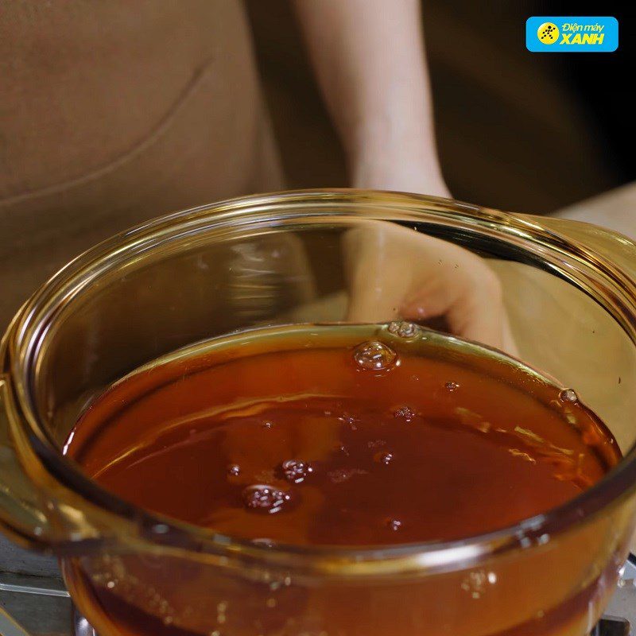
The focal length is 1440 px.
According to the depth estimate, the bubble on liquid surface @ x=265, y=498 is forty-eight centimetres from the camera.
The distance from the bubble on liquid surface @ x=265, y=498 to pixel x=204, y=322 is thirteen centimetres.
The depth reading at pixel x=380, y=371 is fifty-five centimetres.
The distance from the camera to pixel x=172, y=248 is fifty-eight centimetres.
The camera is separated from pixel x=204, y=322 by fifty-nine centimetres.
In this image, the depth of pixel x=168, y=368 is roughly fifty-seven centimetres.
